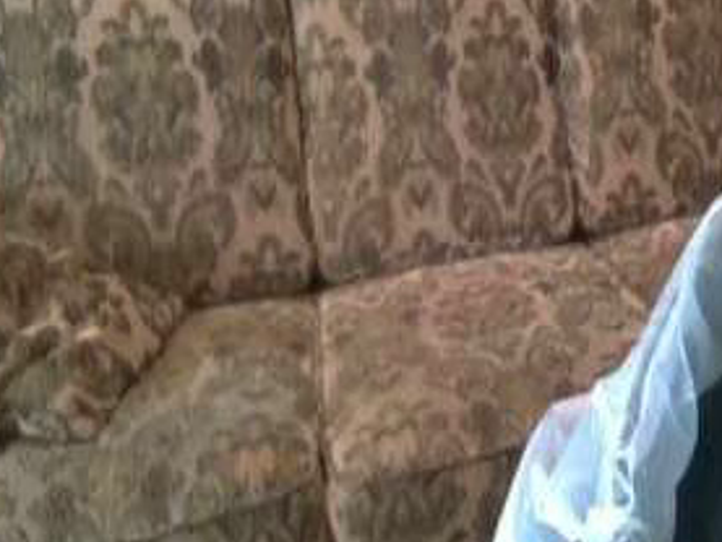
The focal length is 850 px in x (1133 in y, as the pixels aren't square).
Q1. When you look at this photo, can you tell me which of the two, pixel [527, 293] or pixel [209, 472], is positioned farther away from the camera that took it?
A1. Pixel [527, 293].

Q2. Tell me whether the spot near [613, 483] is closer to the camera than pixel [465, 470].
A2. Yep.

Q3. What's the range from the camera to pixel [619, 131]? No need to be exact.
A3. Around 1.7 metres.

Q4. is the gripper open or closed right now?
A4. i can't tell, since no gripper fingers are clearly visible in the photo.

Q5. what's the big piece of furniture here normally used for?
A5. it's a couch, so it's for sitting or lounging on.

Q6. Please verify whether the lens is less than 2.3 metres from pixel [311, 79].
A6. Yep.

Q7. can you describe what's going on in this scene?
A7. a couch with an ornate brown and tan pattern fills most of the view, with back cushions above the seat cushions. a patterned armrest or pillow sits at the left, and some pale bluish-white, wrinkled, see-through material covers the lower right corner next to something dark.

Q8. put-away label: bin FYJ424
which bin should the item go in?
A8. bin FYJ424

